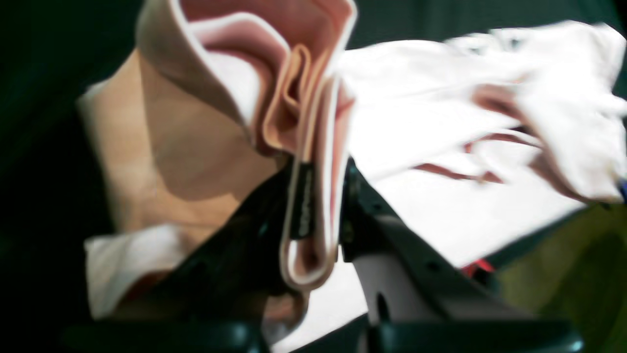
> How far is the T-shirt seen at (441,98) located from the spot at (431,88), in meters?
0.013 meters
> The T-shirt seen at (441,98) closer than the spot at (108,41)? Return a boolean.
false
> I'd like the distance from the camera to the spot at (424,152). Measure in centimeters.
22.5 centimeters
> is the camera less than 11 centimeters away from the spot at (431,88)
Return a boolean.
false
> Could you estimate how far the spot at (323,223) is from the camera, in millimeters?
84 millimeters
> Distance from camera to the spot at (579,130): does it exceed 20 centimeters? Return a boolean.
true
